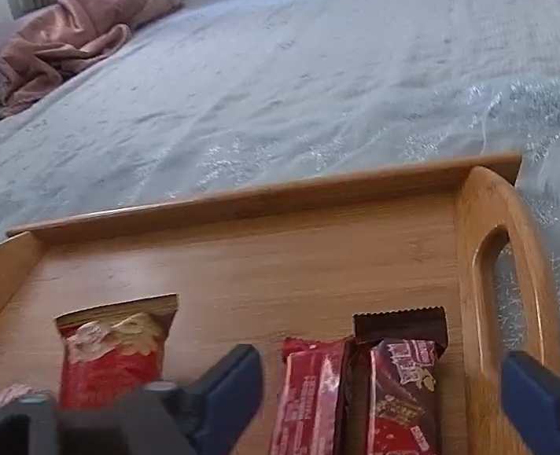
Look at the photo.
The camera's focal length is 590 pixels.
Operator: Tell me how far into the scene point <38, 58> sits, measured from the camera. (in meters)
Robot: Seen from the camera, point <38, 58> lies at a depth of 1.09 m.
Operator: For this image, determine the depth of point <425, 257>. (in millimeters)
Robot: The camera sees point <425, 257> at a depth of 287 mm.
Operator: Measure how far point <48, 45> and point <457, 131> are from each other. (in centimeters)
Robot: The real-world distance between point <48, 45> and point <457, 131> is approximately 104 cm.
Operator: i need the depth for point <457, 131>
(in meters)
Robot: The camera sees point <457, 131> at a depth of 0.38 m.
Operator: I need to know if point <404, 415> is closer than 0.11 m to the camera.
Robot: No.
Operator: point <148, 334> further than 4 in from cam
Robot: Yes.
